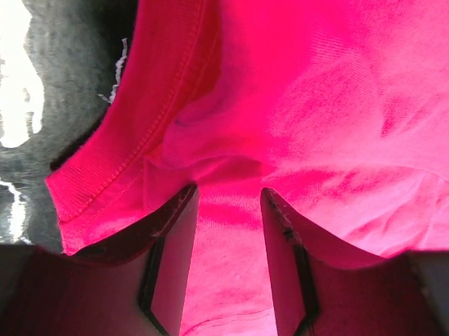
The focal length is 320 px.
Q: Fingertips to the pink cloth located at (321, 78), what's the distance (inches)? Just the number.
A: 2.6
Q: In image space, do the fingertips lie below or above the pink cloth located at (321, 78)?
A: below
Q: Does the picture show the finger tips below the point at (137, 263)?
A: no
